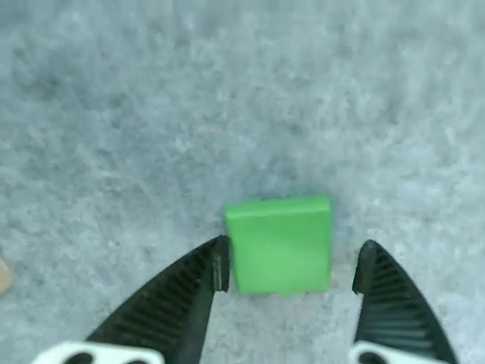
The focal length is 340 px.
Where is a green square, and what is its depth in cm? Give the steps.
Pixel: (280, 242)
Opposite edges: (231, 251), (331, 242)
Apparent size = sqrt((331 - 231)**2 + (251 - 242)**2) = 100 px
Actual size ~ 3.4 cm
Distance from the camera = focal length * actual size / apparent size = 340 * 3.4 / 100 = 11.6 cm
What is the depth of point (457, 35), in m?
0.10
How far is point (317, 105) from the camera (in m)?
0.10
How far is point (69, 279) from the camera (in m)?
0.14
